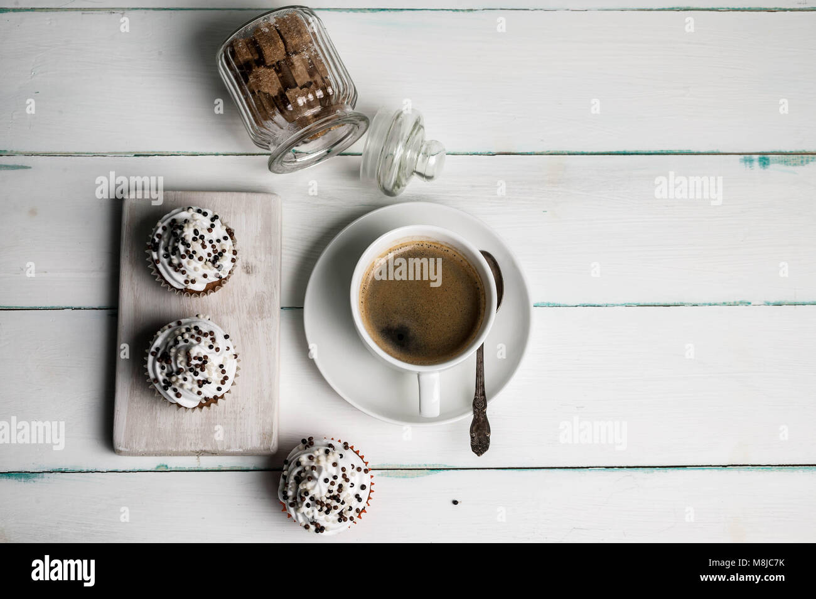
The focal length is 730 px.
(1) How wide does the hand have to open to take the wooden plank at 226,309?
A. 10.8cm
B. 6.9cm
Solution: A. 10.8cm
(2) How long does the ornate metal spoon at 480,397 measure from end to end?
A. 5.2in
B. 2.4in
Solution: A. 5.2in
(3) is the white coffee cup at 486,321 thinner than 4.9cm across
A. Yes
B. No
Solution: B. No
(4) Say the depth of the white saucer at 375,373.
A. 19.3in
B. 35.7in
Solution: A. 19.3in
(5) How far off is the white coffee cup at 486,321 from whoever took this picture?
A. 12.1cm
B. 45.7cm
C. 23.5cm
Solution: B. 45.7cm
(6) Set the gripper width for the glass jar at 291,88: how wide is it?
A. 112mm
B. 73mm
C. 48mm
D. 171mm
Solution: B. 73mm
